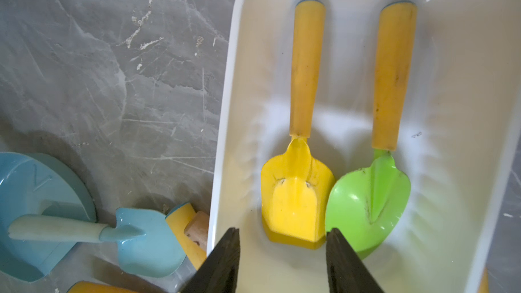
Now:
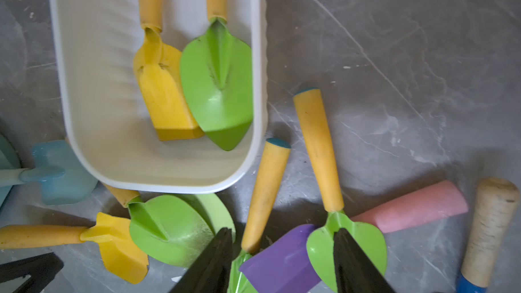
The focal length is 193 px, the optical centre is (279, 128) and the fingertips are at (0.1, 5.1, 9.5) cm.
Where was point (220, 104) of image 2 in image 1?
[361, 234]
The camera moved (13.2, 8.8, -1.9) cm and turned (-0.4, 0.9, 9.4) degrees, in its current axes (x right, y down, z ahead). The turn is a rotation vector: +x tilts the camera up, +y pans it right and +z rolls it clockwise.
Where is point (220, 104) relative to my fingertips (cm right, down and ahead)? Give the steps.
In image 1: (361, 234)
Lens distortion: small
Without the rotation = (361, 234) rotated by (0.4, -0.9, -9.4) degrees = (373, 217)
Shift in x = 373 - 220 = 153 px
Pixels from centre = 373 - 279 = 94 px
Depth = (focal length * move right - pixels from centre * move ahead) / shift = (193 * 13.2 - 94 * (-1.9)) / 153 = (2547.6 - (-178.6)) / 153 = 2726.2 / 153 = 17.8 cm
Right of the camera = (x - centre x) * depth / focal length = (220 - 279) * 17.8 / 193 = -5.4 cm
Down from the camera = (y - centre y) * depth / focal length = (104 - 128) * 17.8 / 193 = -2.2 cm
From the fingertips = (right, down, depth) - fingertips = (-5.4, -2.2, 17.8) - (0.1, 5.1, 9.5) = (-5.5, -7.3, 8.3) cm
Between the fingers? no
